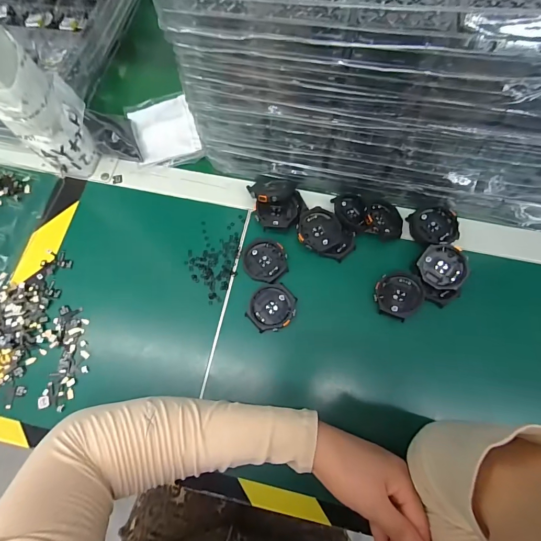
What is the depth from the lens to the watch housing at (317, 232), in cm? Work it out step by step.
Edges: (319, 207), (319, 253)
Real size across the view ≈ 5.3 cm
Apparent size = 253 - 207 = 46 px
Focal length ≈ 330 px
Distance from the camera = focal length × real size / apparent size = 330 × 5.3 / 46 = 38.0 cm
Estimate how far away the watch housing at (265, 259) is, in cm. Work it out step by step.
Edges: (243, 261), (287, 261)
Real size across the view ≈ 5.1 cm
Apparent size = 287 - 243 = 44 px
Distance from the camera = focal length × real size / apparent size = 330 × 5.1 / 44 = 38.2 cm
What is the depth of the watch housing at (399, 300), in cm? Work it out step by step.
Edges: (373, 297), (424, 297)
Real size across the view ≈ 5.5 cm
Apparent size = 424 - 373 = 51 px
Distance from the camera = focal length × real size / apparent size = 330 × 5.5 / 51 = 35.6 cm
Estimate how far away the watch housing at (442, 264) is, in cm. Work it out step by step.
Edges: (416, 266), (468, 266)
Real size across the view ≈ 5.6 cm
Apparent size = 468 - 416 = 52 px
Distance from the camera = focal length × real size / apparent size = 330 × 5.6 / 52 = 35.5 cm
